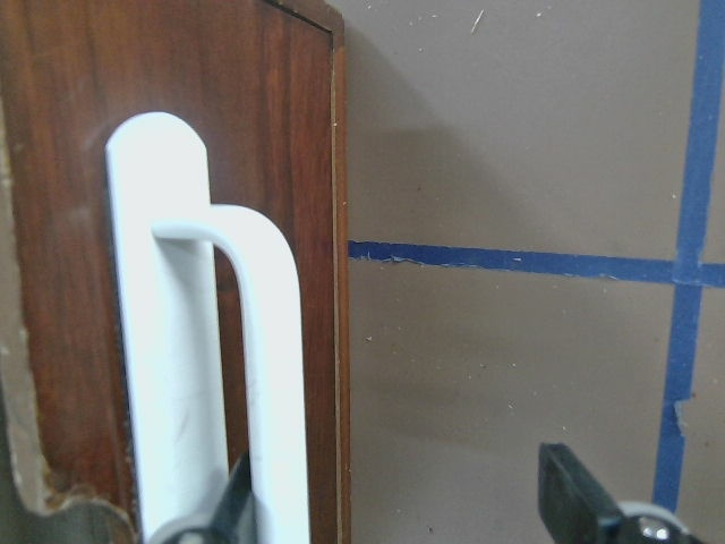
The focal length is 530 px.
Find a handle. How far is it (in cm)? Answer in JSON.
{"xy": [167, 226], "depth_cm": 12.2}
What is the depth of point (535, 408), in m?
0.251
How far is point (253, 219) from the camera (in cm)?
12.3
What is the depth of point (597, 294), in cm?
23.1
